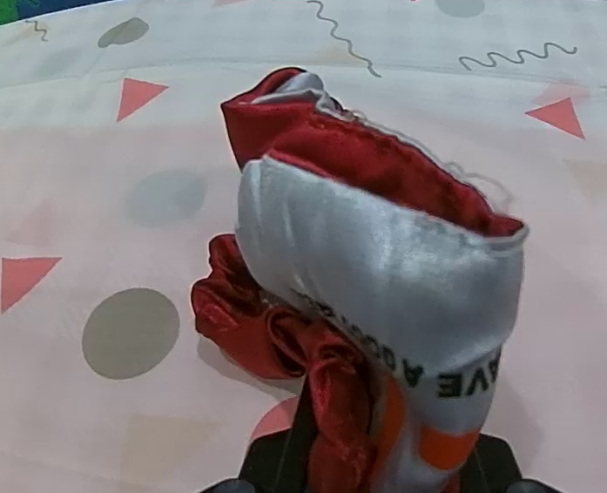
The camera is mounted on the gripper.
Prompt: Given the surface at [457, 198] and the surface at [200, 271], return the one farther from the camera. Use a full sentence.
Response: Of the pair the surface at [457, 198] and the surface at [200, 271], the one farther out is the surface at [200, 271].

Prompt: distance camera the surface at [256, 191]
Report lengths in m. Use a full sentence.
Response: In camera coordinates, the surface at [256, 191] has a depth of 0.099 metres.

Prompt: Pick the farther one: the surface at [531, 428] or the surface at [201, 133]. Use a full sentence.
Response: Between the surface at [531, 428] and the surface at [201, 133], the greater distance from the camera belongs to the surface at [201, 133].

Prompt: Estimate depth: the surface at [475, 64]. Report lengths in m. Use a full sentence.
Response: From the lens, the surface at [475, 64] is about 0.233 metres away.

